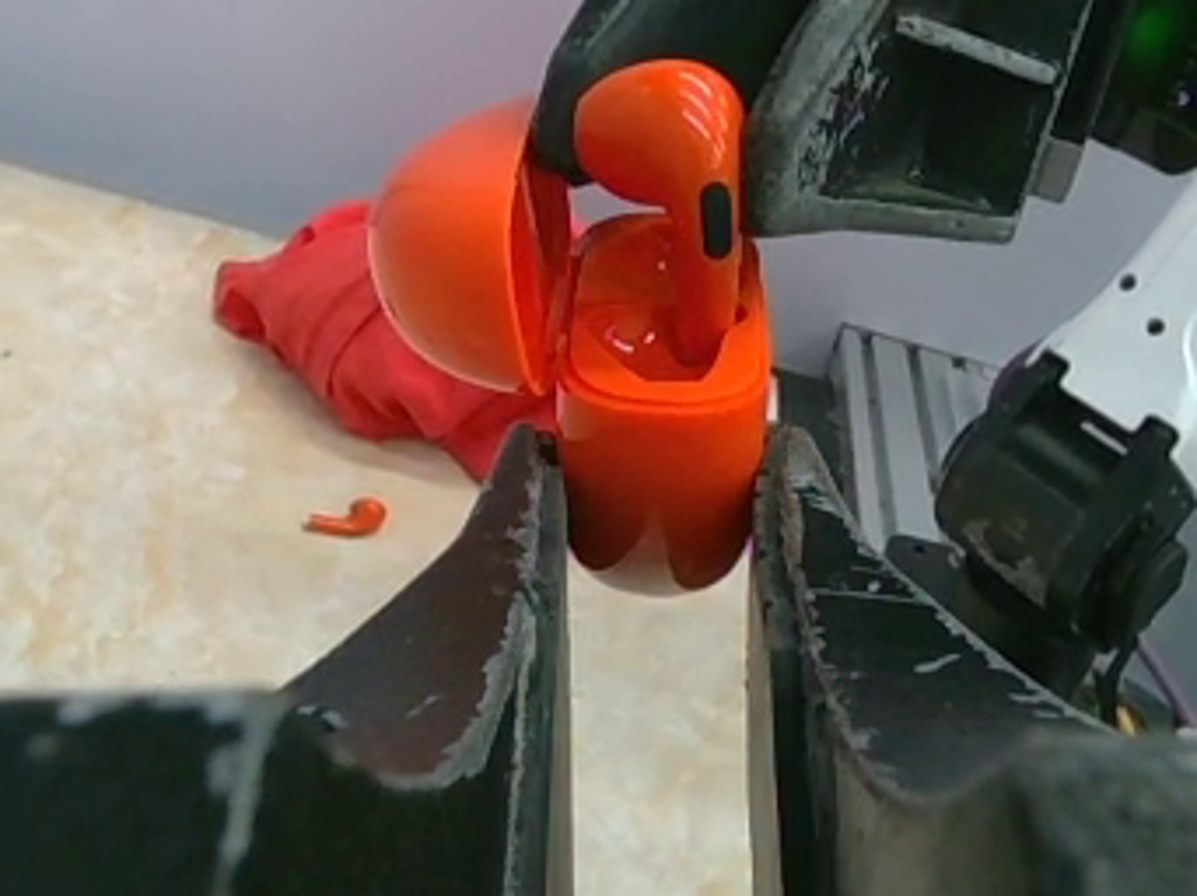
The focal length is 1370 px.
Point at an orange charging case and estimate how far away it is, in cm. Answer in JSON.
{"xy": [488, 285], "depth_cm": 12.0}
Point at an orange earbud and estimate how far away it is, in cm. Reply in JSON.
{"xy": [659, 124], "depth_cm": 12.6}
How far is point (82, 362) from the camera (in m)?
0.615
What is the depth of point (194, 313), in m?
0.674
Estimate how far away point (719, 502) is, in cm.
12.6
